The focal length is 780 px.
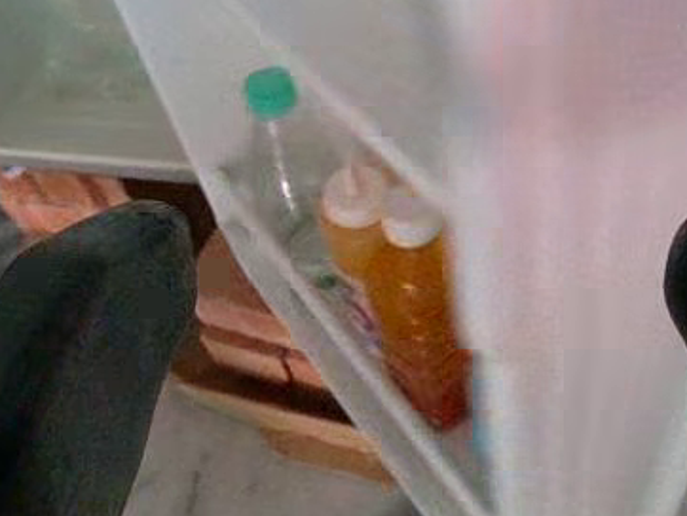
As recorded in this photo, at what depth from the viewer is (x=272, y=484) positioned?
0.871 meters

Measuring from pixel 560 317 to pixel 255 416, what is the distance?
26.87 inches

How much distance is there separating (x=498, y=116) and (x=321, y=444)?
2.402 ft

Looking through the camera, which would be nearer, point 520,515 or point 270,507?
point 520,515

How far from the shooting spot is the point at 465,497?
44.5 centimetres

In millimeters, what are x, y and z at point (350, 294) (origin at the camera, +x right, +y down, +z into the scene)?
(5, 22, 479)

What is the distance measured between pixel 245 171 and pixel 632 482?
31.8 cm

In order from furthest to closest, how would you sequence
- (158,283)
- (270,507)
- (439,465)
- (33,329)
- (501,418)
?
(270,507) → (439,465) → (501,418) → (158,283) → (33,329)

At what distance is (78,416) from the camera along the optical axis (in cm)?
7.0

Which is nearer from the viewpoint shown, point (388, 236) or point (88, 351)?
point (88, 351)

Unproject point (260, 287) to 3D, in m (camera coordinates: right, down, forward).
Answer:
(-0.064, 0.023, 0.613)

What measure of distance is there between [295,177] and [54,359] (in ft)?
1.522

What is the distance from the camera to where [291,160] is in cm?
52.0

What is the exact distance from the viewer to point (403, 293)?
39.6cm

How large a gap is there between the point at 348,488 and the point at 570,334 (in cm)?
65.0

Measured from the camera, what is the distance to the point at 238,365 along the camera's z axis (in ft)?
2.835

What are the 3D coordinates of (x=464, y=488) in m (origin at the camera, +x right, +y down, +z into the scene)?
(0.069, 0.131, 0.446)

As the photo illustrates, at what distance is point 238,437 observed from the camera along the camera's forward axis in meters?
0.909

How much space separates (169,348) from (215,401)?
32.21 inches

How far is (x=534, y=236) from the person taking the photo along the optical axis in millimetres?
203

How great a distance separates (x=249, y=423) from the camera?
2.996 ft

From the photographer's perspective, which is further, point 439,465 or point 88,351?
point 439,465

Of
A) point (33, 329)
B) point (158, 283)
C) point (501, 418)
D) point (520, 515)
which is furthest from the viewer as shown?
point (520, 515)
